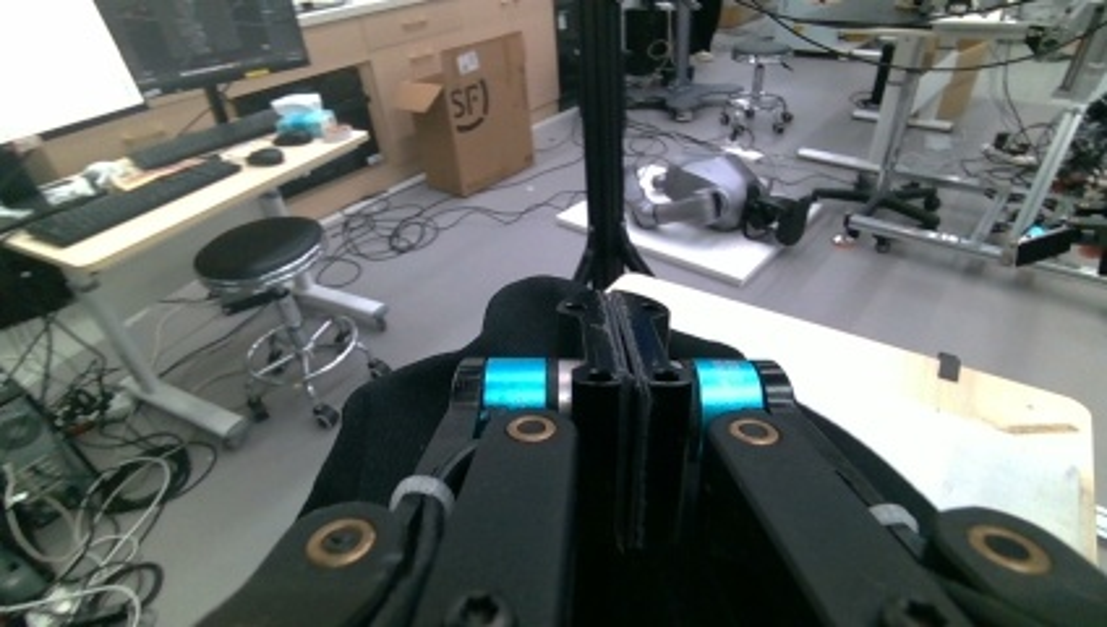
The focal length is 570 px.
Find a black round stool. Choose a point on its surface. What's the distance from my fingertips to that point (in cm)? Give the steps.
Where the fingertips would meet: pixel (602, 351), depth ≈ 11.4 cm
Black round stool: pixel (246, 265), depth ≈ 134.1 cm
Ahead = object depth − fingertip depth = 134.1 − 11.4 = 122.7 cm
Right of the fingertips ≈ -74.0 cm
Down from the fingertips ≈ -12.3 cm
Total distance = √(ahead² + right² + down²) = √(122.7² + (-74.0)² + (-12.3)²) = 143.8 cm
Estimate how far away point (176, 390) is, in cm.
161.8
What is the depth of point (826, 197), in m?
2.313
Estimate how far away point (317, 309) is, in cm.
197.1
